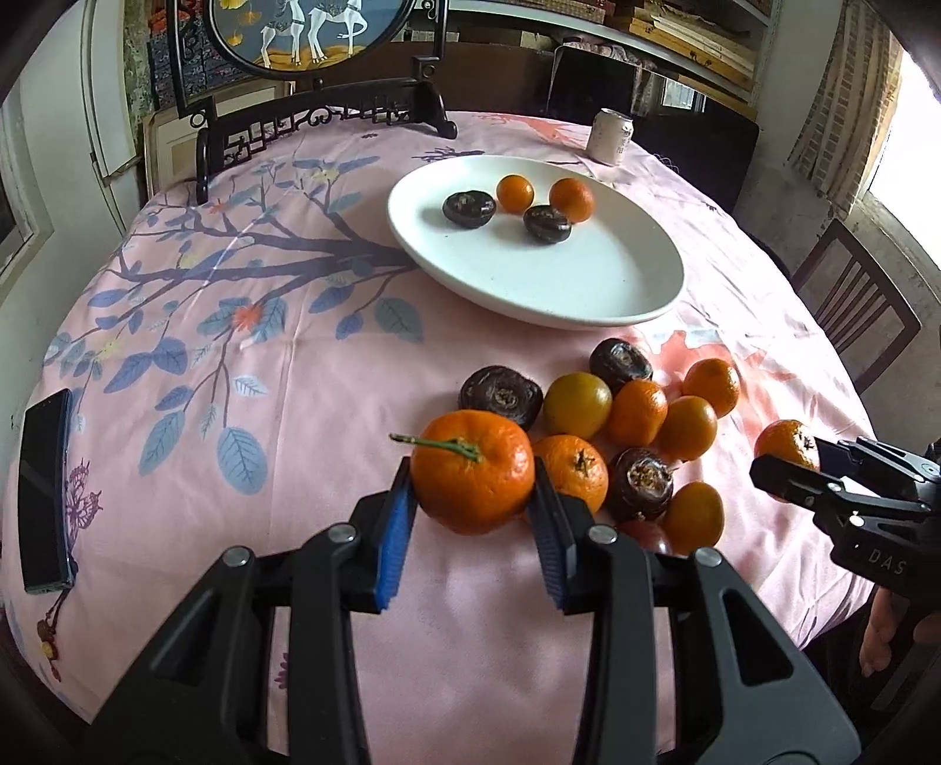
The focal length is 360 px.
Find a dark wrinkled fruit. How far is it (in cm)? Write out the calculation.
Position in the image: (501, 391)
Opposite edges: (465, 381), (541, 407)
Apparent size = √((541 − 465)² + (407 − 381)²) = 80 px
Actual size ≈ 4.1 cm
Depth = focal length × actual size ÷ apparent size = 360 × 4.1 ÷ 80 = 18.4 cm
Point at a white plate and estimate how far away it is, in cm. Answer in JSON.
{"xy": [616, 272], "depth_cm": 27.9}
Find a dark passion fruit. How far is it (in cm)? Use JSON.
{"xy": [638, 476], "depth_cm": 15.9}
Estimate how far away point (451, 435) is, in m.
0.106
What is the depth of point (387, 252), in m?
0.266
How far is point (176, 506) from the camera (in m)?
0.134
